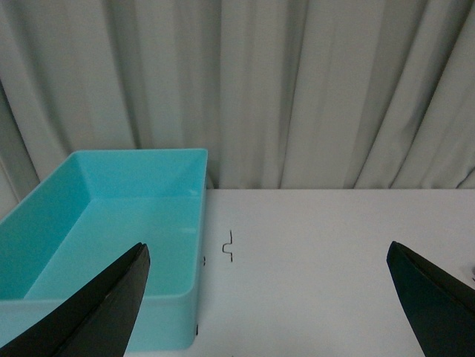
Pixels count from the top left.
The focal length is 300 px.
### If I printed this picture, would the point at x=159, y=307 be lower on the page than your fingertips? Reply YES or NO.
YES.

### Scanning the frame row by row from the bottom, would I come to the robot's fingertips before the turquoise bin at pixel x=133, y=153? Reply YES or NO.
YES.

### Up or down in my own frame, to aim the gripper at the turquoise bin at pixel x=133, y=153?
down

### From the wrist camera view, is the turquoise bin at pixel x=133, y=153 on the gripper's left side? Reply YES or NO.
YES.

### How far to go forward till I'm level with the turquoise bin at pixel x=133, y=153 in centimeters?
37.9

